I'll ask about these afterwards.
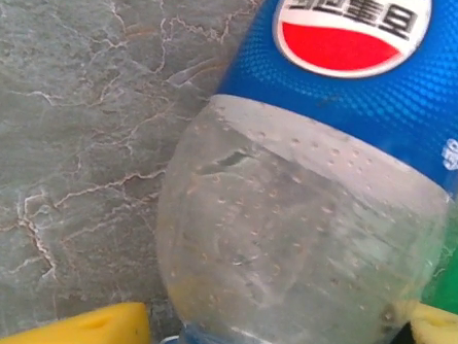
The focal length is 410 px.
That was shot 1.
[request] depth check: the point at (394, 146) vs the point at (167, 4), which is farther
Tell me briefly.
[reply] The point at (167, 4).
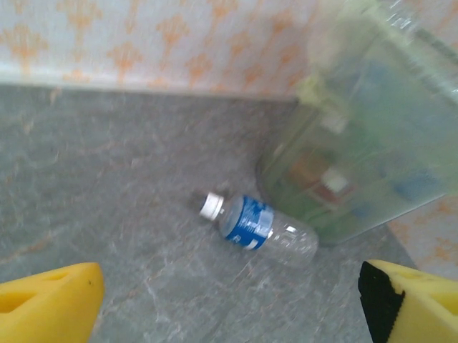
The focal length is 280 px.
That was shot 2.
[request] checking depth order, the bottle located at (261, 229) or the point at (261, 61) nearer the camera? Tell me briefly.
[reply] The bottle located at (261, 229) is closest.
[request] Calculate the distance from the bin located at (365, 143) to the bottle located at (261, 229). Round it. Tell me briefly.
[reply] I'd say 16 cm.
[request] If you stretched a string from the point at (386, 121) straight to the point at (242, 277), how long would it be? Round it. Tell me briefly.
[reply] Looks like 25 cm.
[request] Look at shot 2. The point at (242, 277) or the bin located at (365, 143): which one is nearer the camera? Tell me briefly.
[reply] The closer one is the bin located at (365, 143).
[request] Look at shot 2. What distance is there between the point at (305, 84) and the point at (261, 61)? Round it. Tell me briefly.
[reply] About 26 cm, straight-line.
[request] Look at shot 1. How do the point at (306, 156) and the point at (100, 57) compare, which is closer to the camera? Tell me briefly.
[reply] The point at (306, 156) is nearer.
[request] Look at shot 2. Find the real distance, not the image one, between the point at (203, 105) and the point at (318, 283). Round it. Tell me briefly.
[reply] My estimate is 37 cm.
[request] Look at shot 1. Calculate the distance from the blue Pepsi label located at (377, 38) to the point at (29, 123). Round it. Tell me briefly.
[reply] It's about 9 cm.
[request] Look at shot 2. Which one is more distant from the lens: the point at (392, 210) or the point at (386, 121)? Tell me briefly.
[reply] The point at (392, 210) is deeper.
